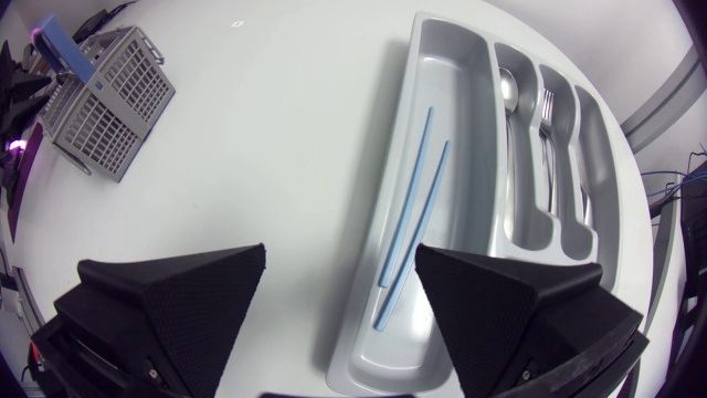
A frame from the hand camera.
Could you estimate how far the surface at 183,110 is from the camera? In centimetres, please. 24.7 cm.
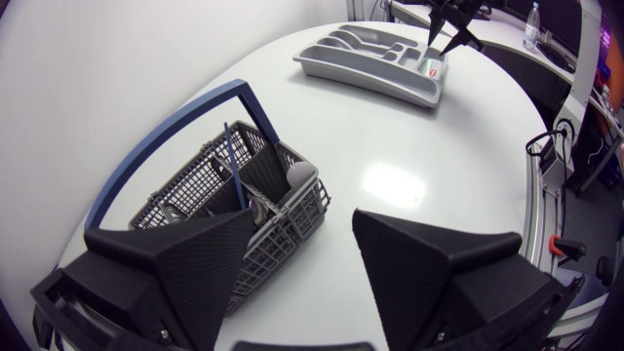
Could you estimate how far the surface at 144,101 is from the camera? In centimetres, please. 50.2 cm.
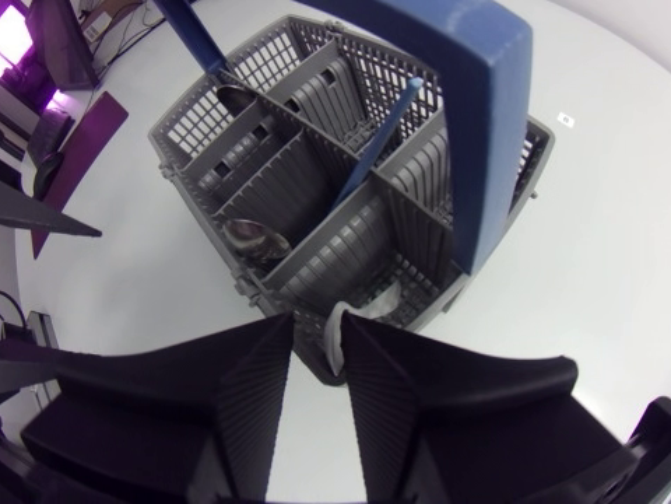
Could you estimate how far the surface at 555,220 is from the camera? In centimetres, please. 21.3 cm.
